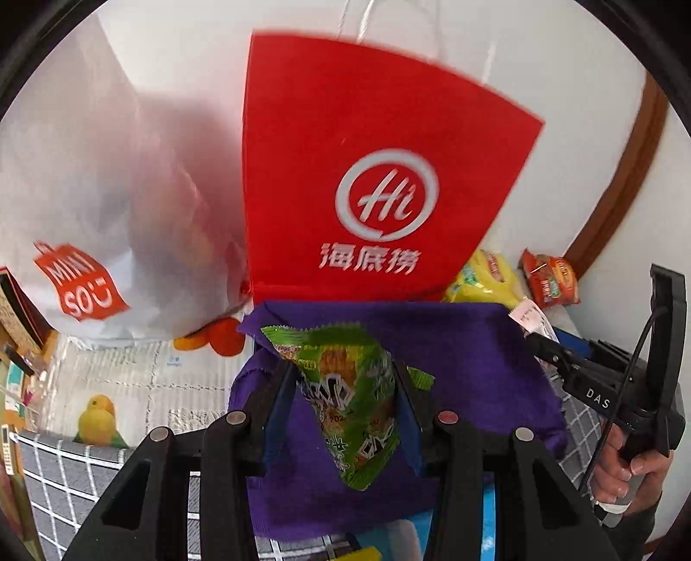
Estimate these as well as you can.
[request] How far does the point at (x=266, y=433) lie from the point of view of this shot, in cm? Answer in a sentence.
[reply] It's roughly 7.3 cm from the lens.
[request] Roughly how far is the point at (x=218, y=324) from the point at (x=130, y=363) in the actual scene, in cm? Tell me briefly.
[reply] Close to 11.4 cm.
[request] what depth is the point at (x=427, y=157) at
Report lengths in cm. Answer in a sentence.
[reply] The point at (x=427, y=157) sits about 17.1 cm away.
